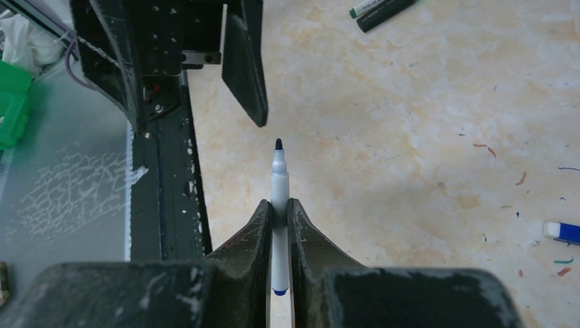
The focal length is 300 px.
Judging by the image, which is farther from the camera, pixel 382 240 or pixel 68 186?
pixel 68 186

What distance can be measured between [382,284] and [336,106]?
0.354 metres

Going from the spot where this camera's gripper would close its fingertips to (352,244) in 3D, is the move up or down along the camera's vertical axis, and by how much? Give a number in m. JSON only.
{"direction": "down", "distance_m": 0.058}

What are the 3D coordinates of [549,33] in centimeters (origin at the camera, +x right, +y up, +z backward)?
(26.8, 13.8, -30.3)

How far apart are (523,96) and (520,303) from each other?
0.193 m

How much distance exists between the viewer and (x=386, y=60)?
370mm

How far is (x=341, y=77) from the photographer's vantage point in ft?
1.270

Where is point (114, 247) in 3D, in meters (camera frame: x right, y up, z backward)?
(-0.252, -0.116, -0.421)

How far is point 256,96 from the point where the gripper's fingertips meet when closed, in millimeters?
67

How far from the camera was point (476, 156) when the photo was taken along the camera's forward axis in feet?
0.929

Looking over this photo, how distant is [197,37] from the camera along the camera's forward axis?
216 mm

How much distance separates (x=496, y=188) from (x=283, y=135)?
239 millimetres

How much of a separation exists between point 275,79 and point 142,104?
31.5 cm

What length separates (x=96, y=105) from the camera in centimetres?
60.3

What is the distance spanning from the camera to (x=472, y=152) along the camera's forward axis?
0.939 ft

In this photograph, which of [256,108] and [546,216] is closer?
[256,108]

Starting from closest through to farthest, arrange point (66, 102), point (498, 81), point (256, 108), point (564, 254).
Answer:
point (256, 108), point (564, 254), point (498, 81), point (66, 102)

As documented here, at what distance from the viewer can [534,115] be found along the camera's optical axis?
0.277 meters

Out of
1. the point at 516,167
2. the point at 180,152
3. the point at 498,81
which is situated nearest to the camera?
the point at 516,167

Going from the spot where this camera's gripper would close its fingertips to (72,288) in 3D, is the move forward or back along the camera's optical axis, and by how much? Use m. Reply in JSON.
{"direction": "back", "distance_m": 0.116}

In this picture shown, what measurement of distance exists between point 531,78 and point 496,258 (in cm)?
18.5

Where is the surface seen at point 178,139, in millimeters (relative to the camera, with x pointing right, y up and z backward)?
(-176, 41, -465)

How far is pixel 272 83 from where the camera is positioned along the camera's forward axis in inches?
17.10

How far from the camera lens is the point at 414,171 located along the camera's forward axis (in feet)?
0.991

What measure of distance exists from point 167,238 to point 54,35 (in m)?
0.683

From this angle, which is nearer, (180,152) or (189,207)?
(189,207)

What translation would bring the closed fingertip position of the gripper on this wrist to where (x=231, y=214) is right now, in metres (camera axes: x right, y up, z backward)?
(-0.069, -0.040, -0.222)
